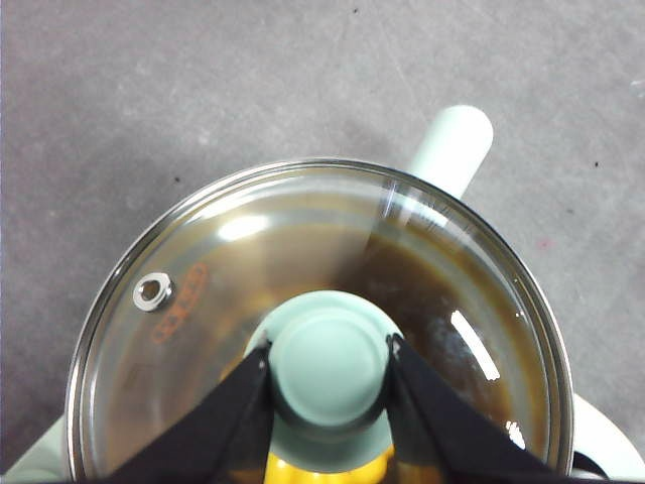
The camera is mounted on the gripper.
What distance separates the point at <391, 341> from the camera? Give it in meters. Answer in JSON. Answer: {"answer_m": 0.115}
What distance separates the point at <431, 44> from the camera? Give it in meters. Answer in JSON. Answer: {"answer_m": 0.403}
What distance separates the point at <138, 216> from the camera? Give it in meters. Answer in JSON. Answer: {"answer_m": 0.322}
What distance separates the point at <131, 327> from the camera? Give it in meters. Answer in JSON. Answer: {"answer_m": 0.154}
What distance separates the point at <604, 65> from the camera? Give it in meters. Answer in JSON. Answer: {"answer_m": 0.407}
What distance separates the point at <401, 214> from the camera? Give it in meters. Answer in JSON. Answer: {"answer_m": 0.176}
